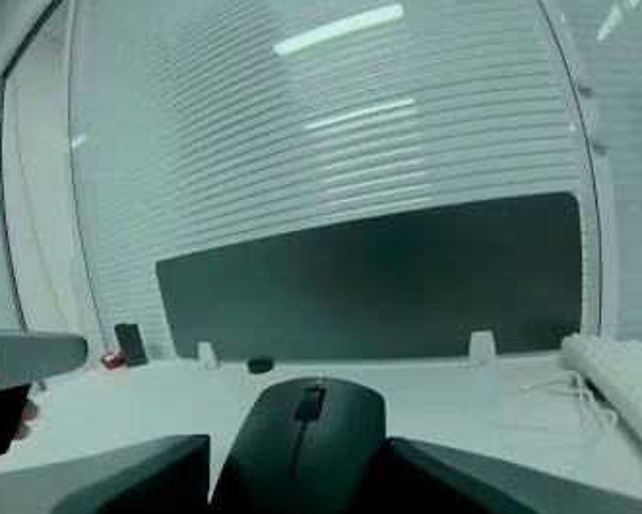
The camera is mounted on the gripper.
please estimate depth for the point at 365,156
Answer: 18.7 in
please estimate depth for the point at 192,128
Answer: 22.8 in
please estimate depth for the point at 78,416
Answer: 15.3 in
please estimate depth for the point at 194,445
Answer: 3.3 in
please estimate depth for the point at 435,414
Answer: 12.2 in
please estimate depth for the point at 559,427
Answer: 9.0 in
